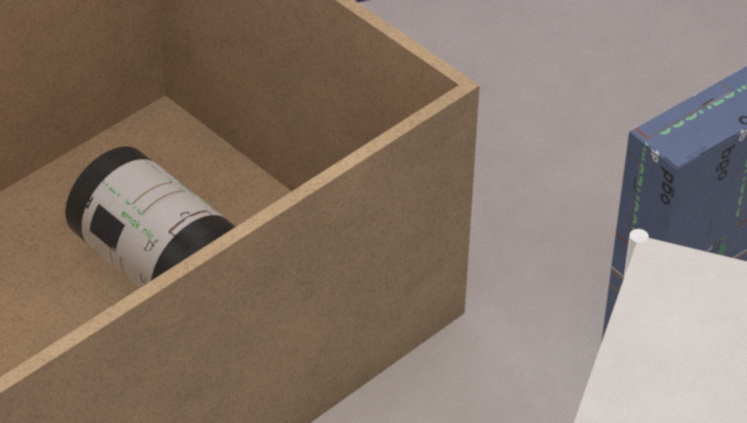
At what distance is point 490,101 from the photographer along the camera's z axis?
136.2 cm

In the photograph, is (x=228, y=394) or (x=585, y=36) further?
(x=585, y=36)

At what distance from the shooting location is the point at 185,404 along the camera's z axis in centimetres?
107.7

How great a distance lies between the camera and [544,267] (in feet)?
4.14

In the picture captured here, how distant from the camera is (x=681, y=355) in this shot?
36.40 inches

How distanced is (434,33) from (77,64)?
0.25 m

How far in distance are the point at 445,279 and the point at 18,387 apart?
30.1 centimetres

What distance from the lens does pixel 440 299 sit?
1.21 metres

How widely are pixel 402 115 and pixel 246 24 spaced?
0.13m

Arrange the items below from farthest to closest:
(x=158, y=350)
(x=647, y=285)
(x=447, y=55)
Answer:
(x=447, y=55), (x=158, y=350), (x=647, y=285)

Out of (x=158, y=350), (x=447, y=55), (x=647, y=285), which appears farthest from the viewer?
(x=447, y=55)

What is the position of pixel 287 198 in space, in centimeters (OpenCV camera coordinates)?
(-4.1, -0.6, 105.4)

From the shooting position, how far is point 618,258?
1.16 meters

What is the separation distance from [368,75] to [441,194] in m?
0.08

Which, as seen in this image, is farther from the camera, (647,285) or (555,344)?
(555,344)

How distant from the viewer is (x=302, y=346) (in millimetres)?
1128

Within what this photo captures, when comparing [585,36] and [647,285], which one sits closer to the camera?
[647,285]

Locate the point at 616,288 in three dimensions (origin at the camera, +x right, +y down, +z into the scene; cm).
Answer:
(13.0, 4.1, 117.7)

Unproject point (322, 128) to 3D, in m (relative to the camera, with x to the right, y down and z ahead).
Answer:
(-0.028, -0.047, 1.236)

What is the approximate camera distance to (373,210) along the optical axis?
110.6 centimetres

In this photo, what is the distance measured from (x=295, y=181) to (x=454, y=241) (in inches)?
5.64

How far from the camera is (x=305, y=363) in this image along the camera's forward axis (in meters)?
1.14

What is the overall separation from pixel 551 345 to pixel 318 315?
0.524 feet
